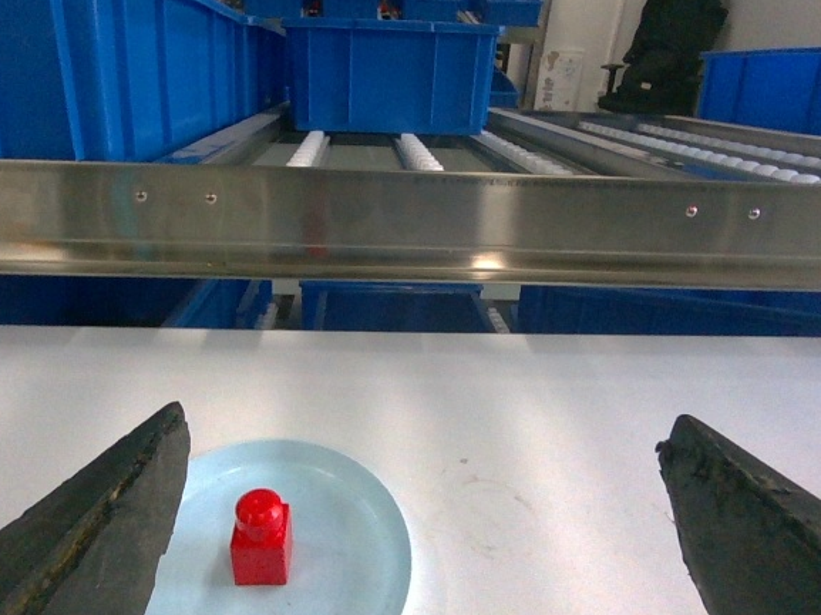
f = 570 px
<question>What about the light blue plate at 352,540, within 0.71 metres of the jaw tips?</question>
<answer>Yep.</answer>
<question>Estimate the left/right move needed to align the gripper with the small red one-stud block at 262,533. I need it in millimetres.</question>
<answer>Left 74 millimetres.</answer>
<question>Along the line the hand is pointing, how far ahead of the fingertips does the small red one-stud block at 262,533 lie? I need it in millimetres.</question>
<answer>130 millimetres.</answer>
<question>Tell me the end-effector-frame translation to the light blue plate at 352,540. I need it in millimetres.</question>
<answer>Left 27 millimetres, down 252 millimetres, forward 162 millimetres.</answer>
